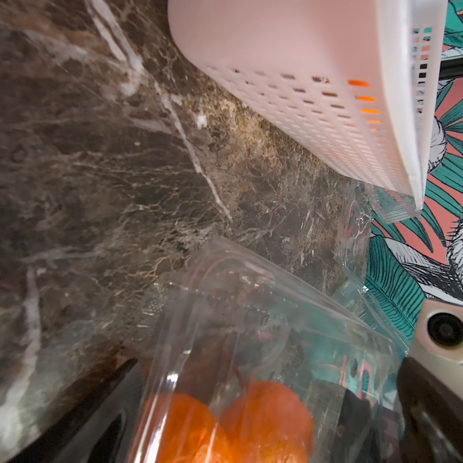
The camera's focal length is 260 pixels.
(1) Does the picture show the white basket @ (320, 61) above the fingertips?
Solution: yes
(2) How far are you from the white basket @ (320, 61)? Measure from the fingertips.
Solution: roughly 4.0 in
